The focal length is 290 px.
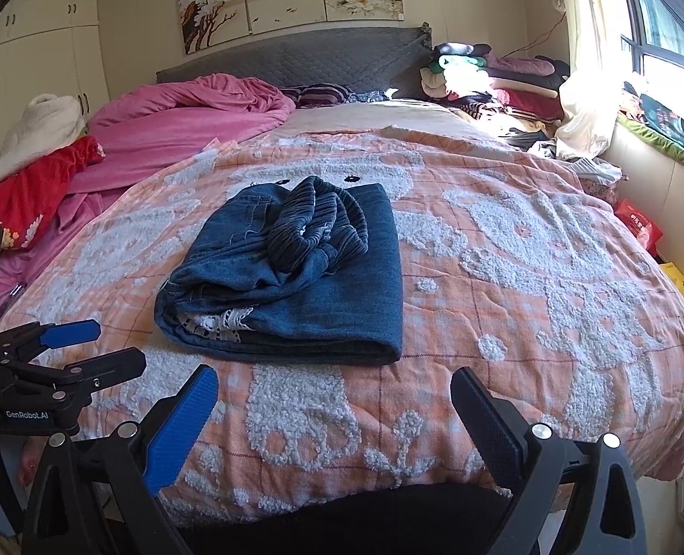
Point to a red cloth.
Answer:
(39,191)

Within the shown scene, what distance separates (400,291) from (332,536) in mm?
168

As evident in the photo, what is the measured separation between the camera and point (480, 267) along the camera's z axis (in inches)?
9.45

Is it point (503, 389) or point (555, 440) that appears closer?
point (555, 440)

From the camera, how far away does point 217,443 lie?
158 millimetres

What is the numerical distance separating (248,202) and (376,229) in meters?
0.130

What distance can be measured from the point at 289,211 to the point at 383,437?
18.7cm

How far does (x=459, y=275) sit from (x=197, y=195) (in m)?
0.455

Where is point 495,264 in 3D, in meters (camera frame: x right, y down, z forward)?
(0.142, -0.013, 0.242)

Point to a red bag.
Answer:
(640, 224)

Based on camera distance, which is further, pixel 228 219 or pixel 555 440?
pixel 228 219

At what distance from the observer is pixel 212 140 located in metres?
0.768

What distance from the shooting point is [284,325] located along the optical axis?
192mm

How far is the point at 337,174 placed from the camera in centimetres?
45.6

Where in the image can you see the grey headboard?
(290, 58)

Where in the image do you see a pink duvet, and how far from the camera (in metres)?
(186, 120), 0.695 metres

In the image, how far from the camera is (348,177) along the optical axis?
448 millimetres

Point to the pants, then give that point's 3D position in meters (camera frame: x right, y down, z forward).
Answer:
(361,281), at (0.015, 0.003, 0.219)

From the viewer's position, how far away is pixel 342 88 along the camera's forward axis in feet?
5.409

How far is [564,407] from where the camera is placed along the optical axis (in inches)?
5.55

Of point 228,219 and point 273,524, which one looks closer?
point 273,524

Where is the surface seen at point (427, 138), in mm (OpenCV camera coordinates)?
(205, -333, 615)
